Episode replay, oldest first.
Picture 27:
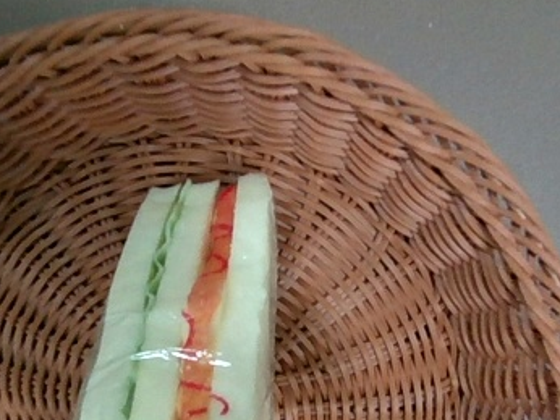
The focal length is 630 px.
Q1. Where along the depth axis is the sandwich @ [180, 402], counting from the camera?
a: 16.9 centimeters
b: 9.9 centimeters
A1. a

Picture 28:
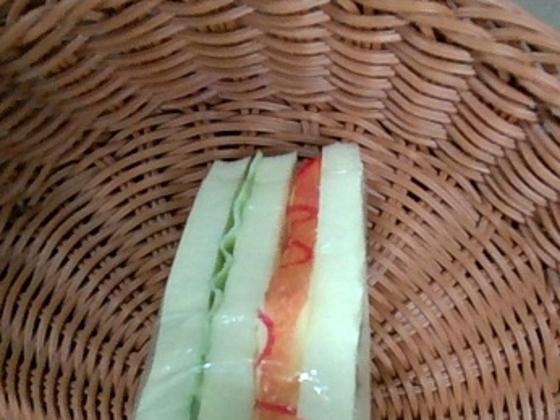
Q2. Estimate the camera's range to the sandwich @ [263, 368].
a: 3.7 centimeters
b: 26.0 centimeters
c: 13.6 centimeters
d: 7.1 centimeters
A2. c

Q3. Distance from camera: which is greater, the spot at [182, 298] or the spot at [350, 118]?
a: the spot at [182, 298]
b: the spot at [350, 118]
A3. b

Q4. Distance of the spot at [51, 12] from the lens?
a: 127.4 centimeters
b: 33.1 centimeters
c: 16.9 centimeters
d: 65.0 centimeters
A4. c

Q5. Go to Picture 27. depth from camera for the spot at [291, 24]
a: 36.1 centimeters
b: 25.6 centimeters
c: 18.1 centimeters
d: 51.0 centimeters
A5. b

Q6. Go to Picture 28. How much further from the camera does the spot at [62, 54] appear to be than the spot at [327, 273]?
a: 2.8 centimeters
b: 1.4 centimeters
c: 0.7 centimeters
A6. a

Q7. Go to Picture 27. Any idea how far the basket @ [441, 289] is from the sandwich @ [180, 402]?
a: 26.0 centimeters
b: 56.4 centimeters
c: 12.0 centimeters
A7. c

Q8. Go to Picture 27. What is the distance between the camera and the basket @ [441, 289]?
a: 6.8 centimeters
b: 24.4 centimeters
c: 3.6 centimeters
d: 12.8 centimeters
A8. b

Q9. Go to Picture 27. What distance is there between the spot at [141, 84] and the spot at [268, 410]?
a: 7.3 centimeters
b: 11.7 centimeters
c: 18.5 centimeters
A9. b

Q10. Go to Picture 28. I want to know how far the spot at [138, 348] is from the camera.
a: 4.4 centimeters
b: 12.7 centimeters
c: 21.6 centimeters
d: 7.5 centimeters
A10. c

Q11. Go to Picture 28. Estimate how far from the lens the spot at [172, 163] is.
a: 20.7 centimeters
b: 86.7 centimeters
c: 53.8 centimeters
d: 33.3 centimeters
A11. a

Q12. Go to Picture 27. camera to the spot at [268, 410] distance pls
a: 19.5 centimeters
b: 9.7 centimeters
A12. a

